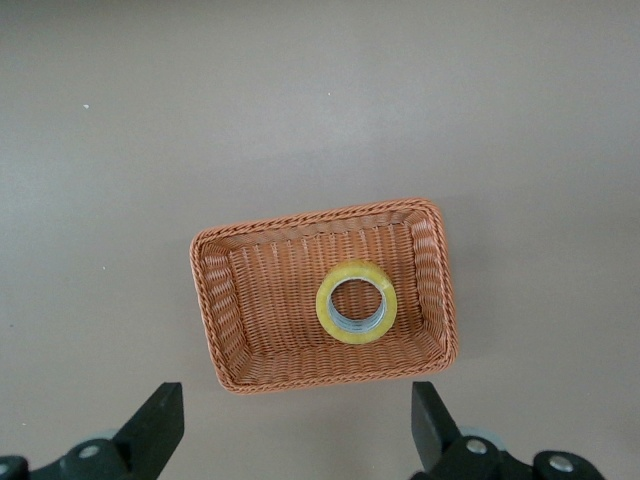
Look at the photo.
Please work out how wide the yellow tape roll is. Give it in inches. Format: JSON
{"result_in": 4.3}
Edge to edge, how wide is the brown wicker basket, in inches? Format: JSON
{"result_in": 9.4}
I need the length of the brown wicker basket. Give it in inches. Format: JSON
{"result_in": 13.6}
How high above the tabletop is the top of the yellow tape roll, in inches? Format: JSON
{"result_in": 2.1}
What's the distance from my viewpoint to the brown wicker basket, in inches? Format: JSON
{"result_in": 23.3}
